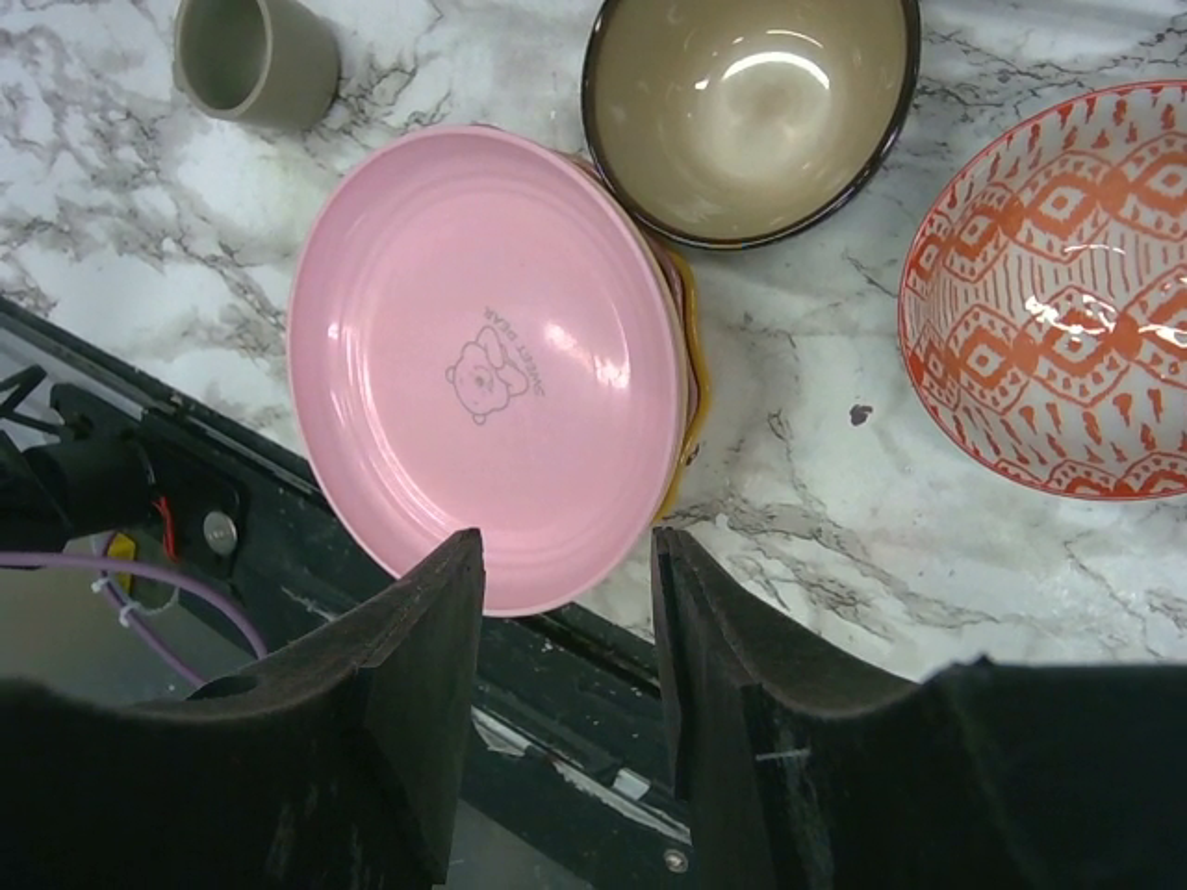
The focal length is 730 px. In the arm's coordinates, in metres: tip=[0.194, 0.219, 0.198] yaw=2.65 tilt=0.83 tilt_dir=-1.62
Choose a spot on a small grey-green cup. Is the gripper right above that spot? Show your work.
Small grey-green cup: at (273, 45)
Going straight down, the gripper lands at: (773, 439)
Error right in the image ≈ -0.213 m
Error up in the image ≈ 0.180 m
Image right, in the arm's axes = (cos(yaw), sin(yaw)) = (cos(2.65), sin(2.65)) = (-0.882, 0.472)
Image up, in the arm's axes = (-sin(yaw), cos(yaw)) = (-0.472, -0.882)
Move = error right × image right + error up × image up = -0.213 × (-0.882, 0.472) + 0.180 × (-0.472, -0.882) = (0.103, -0.259) m
New position = tip + move = (0.194, 0.219) + (0.103, -0.259) = (0.297, -0.040) m
Distance to move = √(0.103² + (-0.259)²) = 0.279 m
Lined up (within 0.02 m)? 0.279 ≥ 0.02, so no
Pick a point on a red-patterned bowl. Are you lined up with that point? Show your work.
Red-patterned bowl: at (1045, 292)
Going straight down, the gripper lands at: (773, 439)
Error right in the image ≈ 0.098 m
Error up in the image ≈ 0.057 m
Image right, in the arm's axes = (cos(yaw), sin(yaw)) = (cos(2.65), sin(2.65)) = (-0.882, 0.472)
Image up, in the arm's axes = (-sin(yaw), cos(yaw)) = (-0.472, -0.882)
Move = error right × image right + error up × image up = 0.098 × (-0.882, 0.472) + 0.057 × (-0.472, -0.882) = (-0.113, -0.004) m
New position = tip + move = (0.194, 0.219) + (-0.113, -0.004) = (0.081, 0.215) m
Distance to move = √((-0.113)² + (-0.004)²) = 0.113 m
Lined up (within 0.02 m)? 0.113 ≥ 0.02, so no
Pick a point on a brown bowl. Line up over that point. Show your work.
Brown bowl: at (739, 119)
Going straight down, the gripper lands at: (773, 439)
Error right in the image ≈ -0.011 m
Error up in the image ≈ 0.129 m
Image right, in the arm's axes = (cos(yaw), sin(yaw)) = (cos(2.65), sin(2.65)) = (-0.882, 0.472)
Image up, in the arm's axes = (-sin(yaw), cos(yaw)) = (-0.472, -0.882)
Move = error right × image right + error up × image up = -0.011 × (-0.882, 0.472) + 0.129 × (-0.472, -0.882) = (-0.051, -0.119) m
New position = tip + move = (0.194, 0.219) + (-0.051, -0.119) = (0.143, 0.100) m
Distance to move = √((-0.051)² + (-0.119)²) = 0.129 m
Already lined up (within 0.02 m)? 0.129 ≥ 0.02, so no
